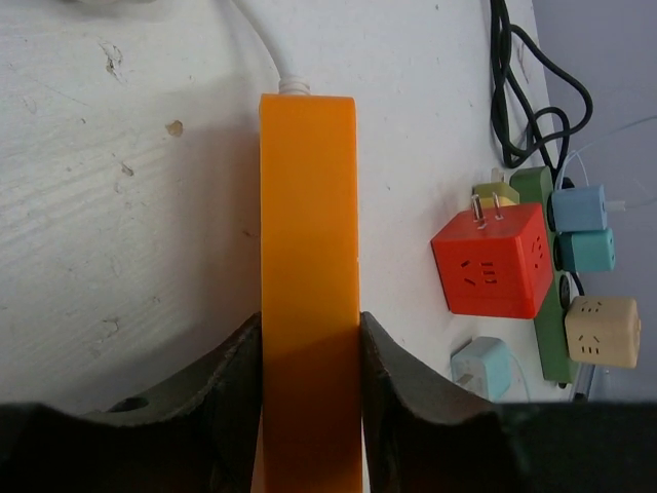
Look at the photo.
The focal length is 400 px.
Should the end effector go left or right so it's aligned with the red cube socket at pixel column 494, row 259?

Right

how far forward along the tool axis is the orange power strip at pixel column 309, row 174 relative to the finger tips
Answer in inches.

0.8 inches

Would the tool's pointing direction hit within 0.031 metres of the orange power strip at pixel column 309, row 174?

Nope

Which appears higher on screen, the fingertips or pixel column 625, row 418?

The fingertips

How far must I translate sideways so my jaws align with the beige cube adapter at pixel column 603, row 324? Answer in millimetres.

Right: 278 millimetres

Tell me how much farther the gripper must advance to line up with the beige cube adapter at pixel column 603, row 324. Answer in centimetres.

12.7 centimetres

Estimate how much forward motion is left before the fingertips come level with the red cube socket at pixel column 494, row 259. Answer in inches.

3.2 inches

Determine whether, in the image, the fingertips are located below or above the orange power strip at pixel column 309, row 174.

Below

